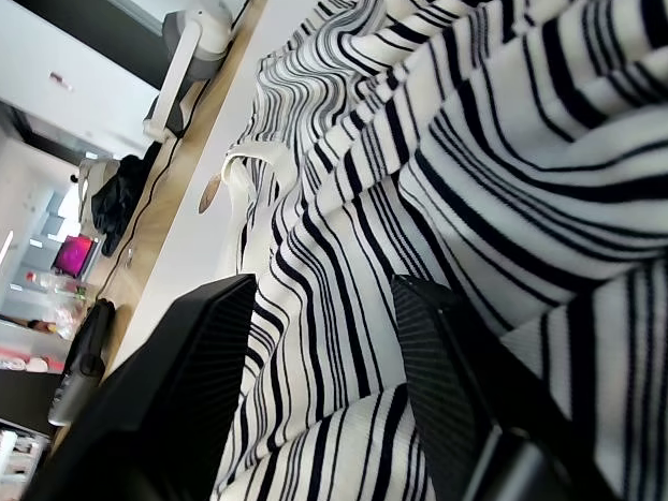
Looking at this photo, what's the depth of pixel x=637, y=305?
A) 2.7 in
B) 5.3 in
A) 2.7 in
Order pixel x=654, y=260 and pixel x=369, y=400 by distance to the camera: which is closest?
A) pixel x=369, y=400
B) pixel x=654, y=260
B) pixel x=654, y=260
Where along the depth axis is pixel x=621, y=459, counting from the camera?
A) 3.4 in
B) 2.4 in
B) 2.4 in
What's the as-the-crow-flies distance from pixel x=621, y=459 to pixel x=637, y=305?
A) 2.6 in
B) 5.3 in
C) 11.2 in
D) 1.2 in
D) 1.2 in
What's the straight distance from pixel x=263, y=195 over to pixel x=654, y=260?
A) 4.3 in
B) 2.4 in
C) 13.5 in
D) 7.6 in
D) 7.6 in
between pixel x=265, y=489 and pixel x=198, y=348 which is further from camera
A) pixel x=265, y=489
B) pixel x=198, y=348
A) pixel x=265, y=489
